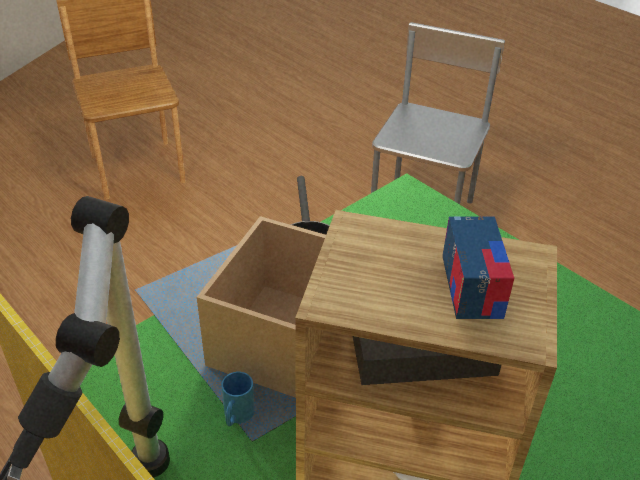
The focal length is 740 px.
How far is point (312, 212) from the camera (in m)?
3.588
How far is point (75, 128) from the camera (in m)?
4.125
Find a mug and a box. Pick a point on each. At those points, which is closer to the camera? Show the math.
Mug: pixel (238, 404), depth ≈ 154.7 cm
Box: pixel (477, 267), depth ≈ 97.2 cm
Comparison: 97.2 < 154.7
Answer: box
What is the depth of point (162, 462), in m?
1.479
